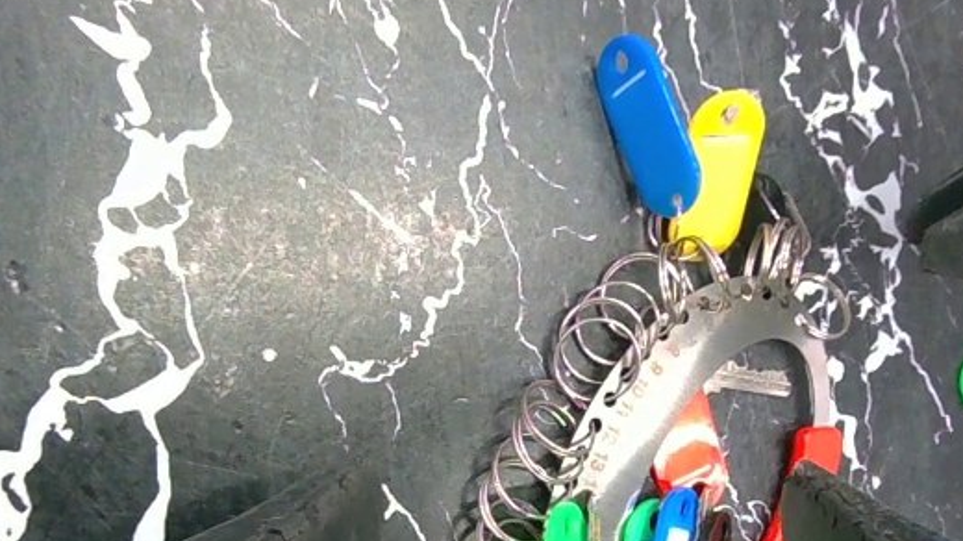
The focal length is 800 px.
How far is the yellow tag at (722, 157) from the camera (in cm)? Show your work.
True span ≈ 4.1 cm
Edge pixels: (707, 243), (734, 90)
Apparent span = √((734 - 707)² + (243 - 90)²) = 155 px
Depth = focal length × true span / apparent span = 800 × 4.1 / 155 = 21.2 cm
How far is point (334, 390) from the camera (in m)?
0.184
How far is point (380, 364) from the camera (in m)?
0.189
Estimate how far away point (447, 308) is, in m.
0.197
